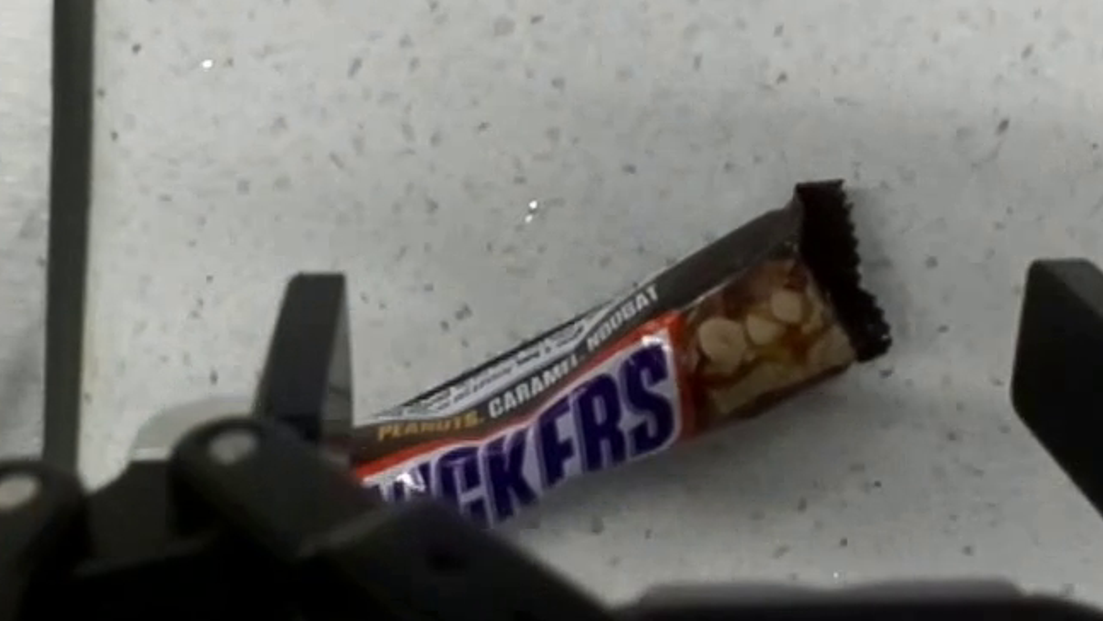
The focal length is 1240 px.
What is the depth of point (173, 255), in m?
0.240
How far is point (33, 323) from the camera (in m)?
0.243
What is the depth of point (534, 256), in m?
0.236
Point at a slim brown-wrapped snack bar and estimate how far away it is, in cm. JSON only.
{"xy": [752, 321], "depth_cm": 21.3}
